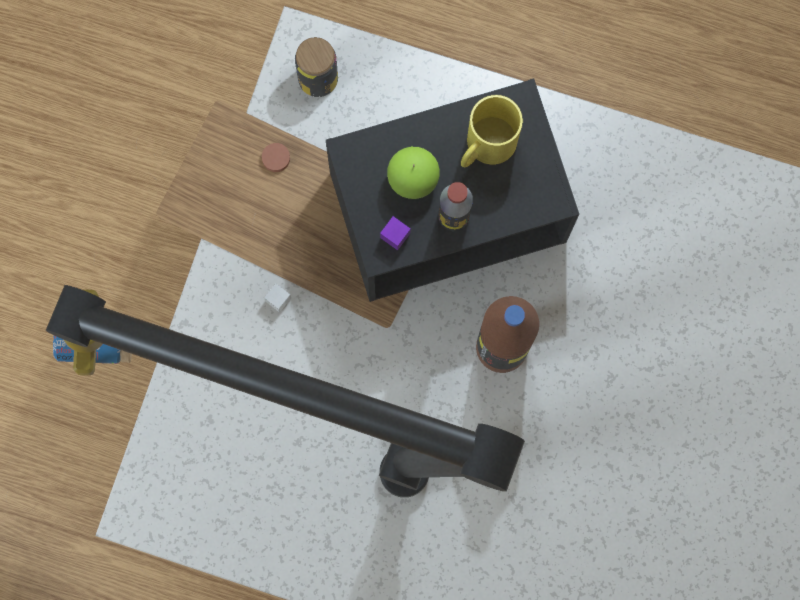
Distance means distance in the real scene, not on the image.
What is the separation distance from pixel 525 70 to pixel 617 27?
23.2cm

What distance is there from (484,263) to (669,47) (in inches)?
45.98

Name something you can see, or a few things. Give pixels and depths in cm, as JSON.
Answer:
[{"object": "bottle", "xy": [507, 334], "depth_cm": 266.0}]

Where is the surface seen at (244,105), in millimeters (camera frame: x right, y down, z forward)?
(-347, -434, 3859)

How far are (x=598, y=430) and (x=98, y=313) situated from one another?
92.9cm

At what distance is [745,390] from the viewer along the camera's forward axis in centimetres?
291.7

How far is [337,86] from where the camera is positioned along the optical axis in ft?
9.88

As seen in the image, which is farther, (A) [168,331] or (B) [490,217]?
(B) [490,217]

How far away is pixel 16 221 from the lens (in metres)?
3.81

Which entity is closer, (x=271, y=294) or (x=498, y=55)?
(x=271, y=294)

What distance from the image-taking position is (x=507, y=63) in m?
3.88

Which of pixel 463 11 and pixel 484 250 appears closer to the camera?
pixel 484 250

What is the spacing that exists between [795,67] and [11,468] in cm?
194.2

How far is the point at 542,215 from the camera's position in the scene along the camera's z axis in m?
2.75

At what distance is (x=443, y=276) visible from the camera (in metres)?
2.94

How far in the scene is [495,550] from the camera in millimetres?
2866

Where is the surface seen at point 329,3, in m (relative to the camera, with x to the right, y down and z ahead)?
(-0.159, -0.670, 3.904)

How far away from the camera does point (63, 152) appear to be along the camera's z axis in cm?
383.7
